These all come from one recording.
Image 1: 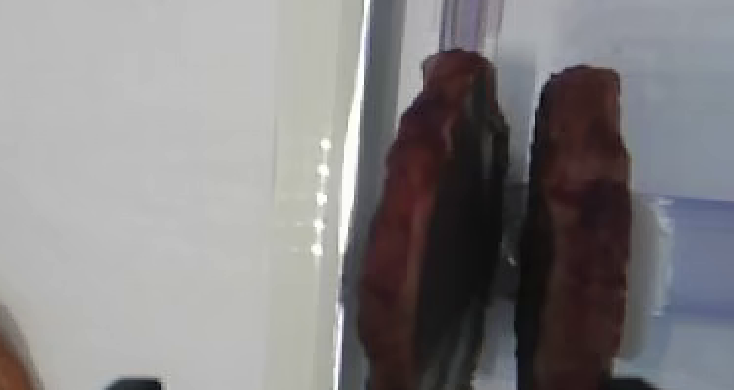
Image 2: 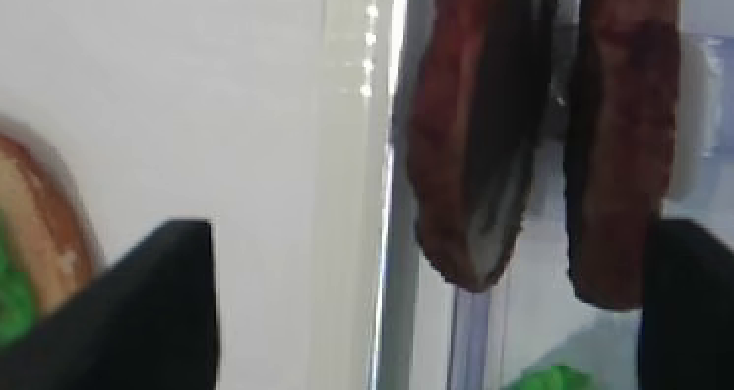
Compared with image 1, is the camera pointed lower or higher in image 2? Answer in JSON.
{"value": "lower"}
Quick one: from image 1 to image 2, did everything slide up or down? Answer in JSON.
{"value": "up"}
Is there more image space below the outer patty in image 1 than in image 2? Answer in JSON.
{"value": "no"}
